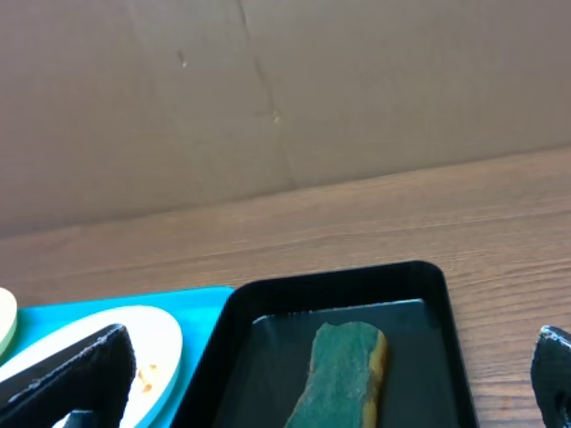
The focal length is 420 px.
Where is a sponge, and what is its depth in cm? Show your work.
Pixel: (338, 397)
Edges: (309, 372), (380, 383)
Apparent size = √((380 − 309)² + (383 − 372)²) = 72 px
Real size ≈ 4.9 cm
Depth = focal length × real size ÷ apparent size = 420 × 4.9 ÷ 72 = 28.6 cm
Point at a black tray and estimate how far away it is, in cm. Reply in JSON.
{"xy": [247, 383], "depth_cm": 32.1}
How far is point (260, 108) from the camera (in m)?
0.599
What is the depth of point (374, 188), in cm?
60.2
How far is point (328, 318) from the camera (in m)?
0.367
